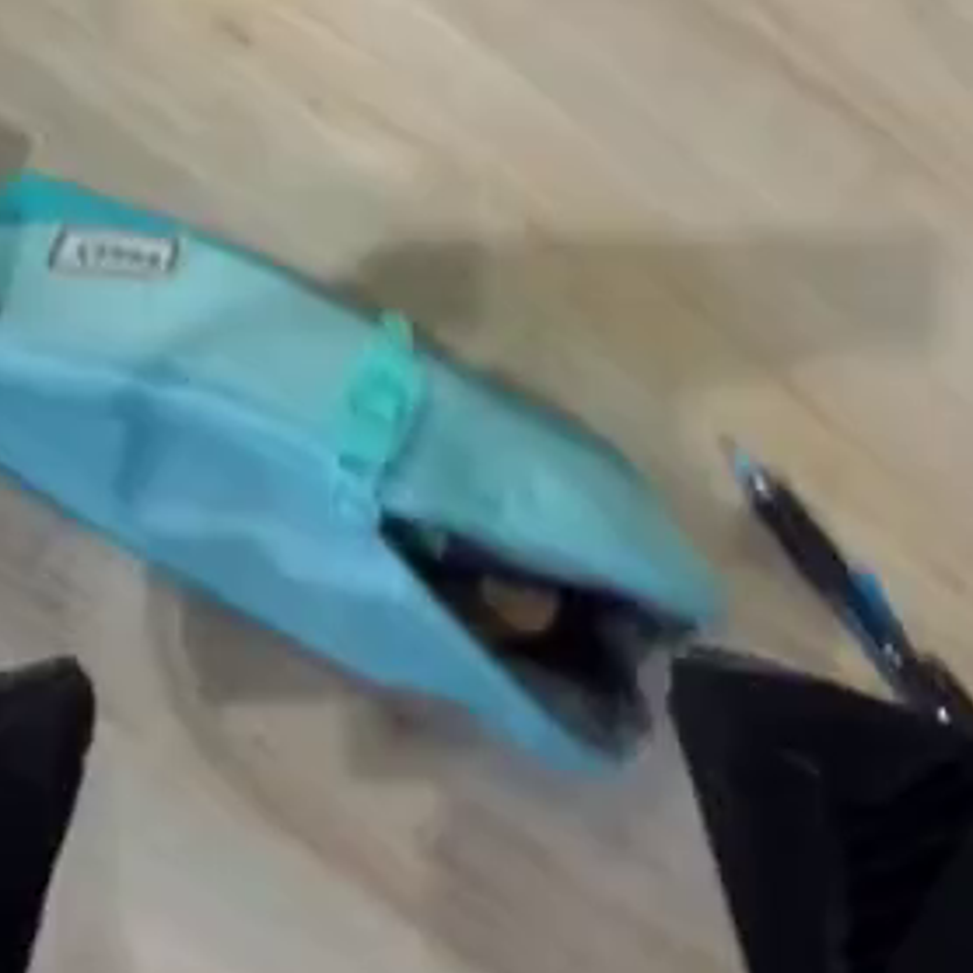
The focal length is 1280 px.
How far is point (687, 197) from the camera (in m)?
0.37
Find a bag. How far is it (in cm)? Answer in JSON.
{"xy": [236, 421], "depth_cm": 28.6}
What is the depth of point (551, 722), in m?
0.33
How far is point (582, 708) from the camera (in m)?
0.35
